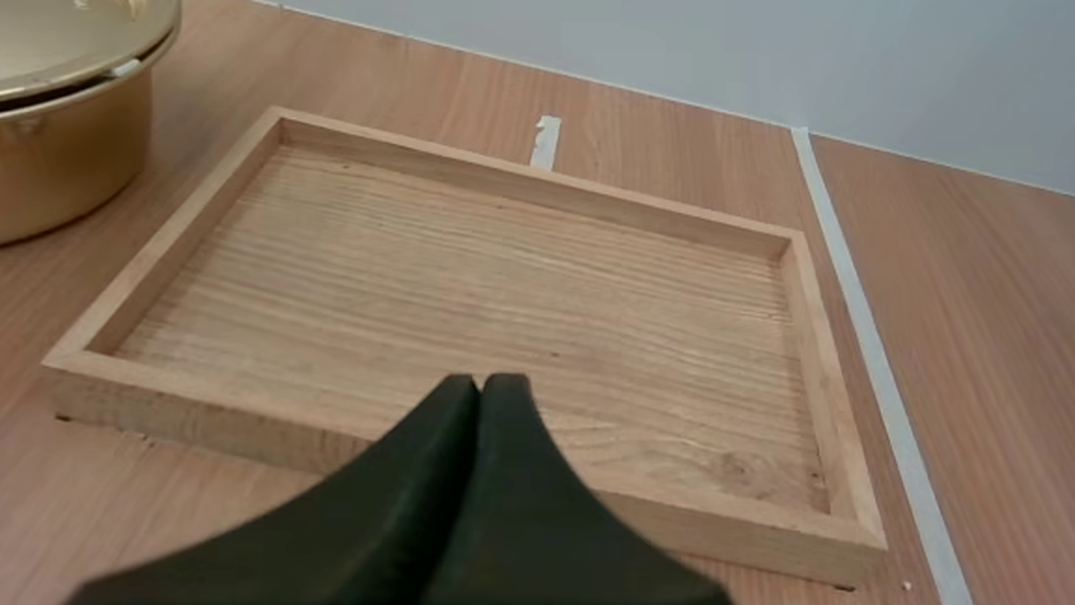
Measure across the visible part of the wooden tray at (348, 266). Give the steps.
Real size ≈ 26.1 cm
Opposite edges: (136, 254), (851, 416)
Size in the image = sqrt((851 - 136)^2 + (416 - 254)^2) = 733 px
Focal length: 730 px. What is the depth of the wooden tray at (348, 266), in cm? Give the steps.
Distance = focal length * real size / size in the image = 730 * 26.1 / 733 = 26.0 cm
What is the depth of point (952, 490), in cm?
27.5
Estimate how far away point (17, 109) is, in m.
0.23
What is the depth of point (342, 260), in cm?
28.9
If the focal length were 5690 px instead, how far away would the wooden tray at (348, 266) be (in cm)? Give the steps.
Distance = focal length * real size / size in the image = 5690 * 26.1 / 733 = 202.6 cm
